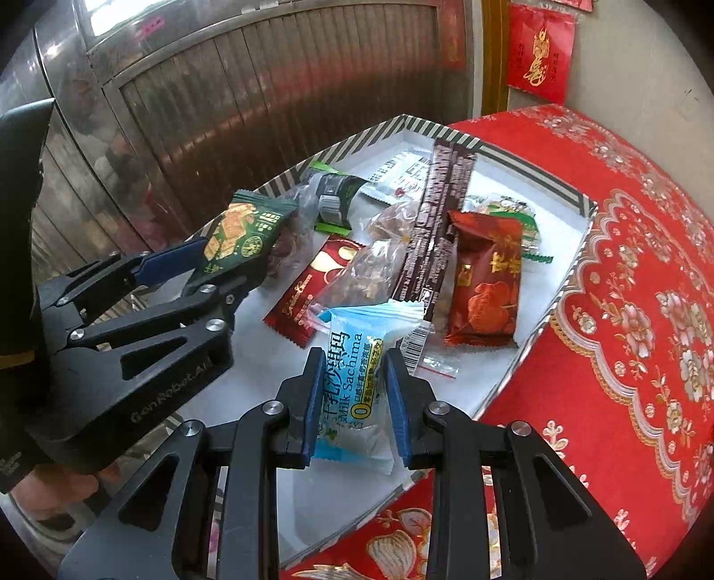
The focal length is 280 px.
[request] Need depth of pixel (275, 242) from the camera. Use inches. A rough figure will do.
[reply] ~6 in
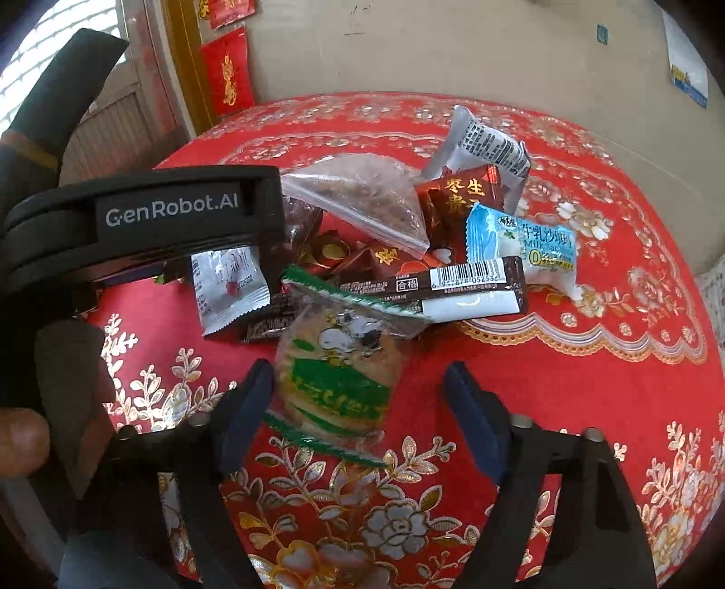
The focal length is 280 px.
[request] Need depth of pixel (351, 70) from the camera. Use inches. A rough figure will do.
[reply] ~19 in
